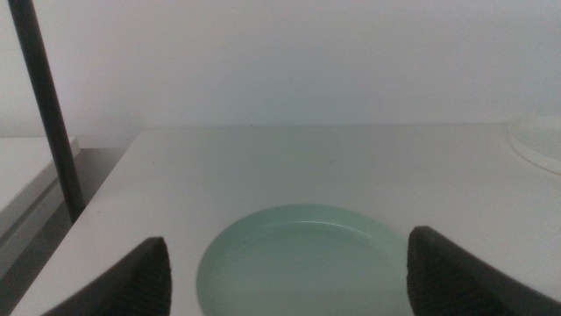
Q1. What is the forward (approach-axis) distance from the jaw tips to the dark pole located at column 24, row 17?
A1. Looks like 279 millimeters.

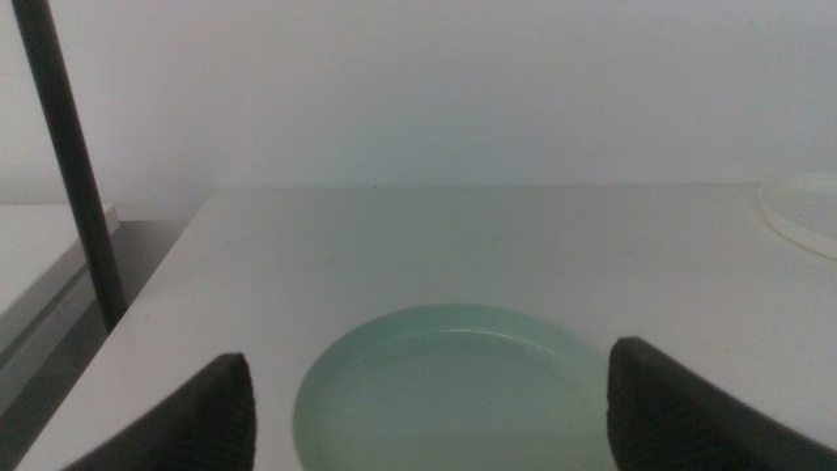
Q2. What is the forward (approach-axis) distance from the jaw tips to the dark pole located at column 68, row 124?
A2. Looks like 282 millimeters.

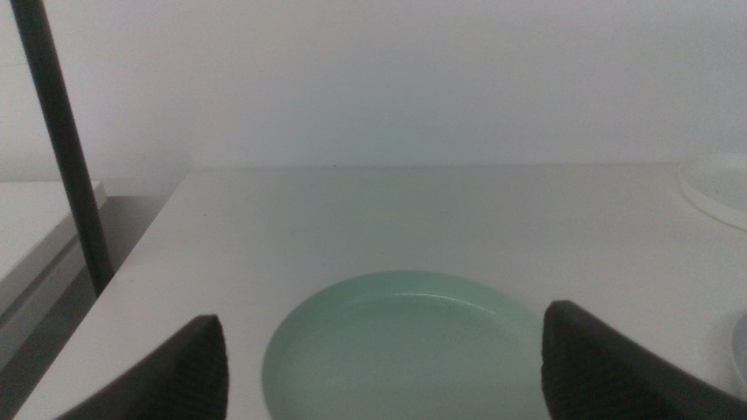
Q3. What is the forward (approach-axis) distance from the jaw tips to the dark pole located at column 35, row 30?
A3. Looks like 278 millimeters.

